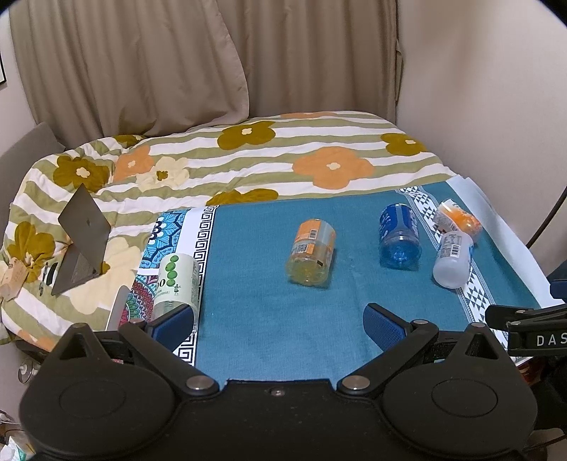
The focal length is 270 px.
Prompt: Find the depth of the spot at pixel <346, 335>. Measure in centimeters. Digits only.
Response: 31.9

Prompt: What distance is the spot at pixel <138, 131> from the camera at in centimeters? Digits only.
Response: 135.1

Prompt: What distance is the spot at pixel <207, 279> from the camera at in centimeters? Digits only.
Response: 39.6

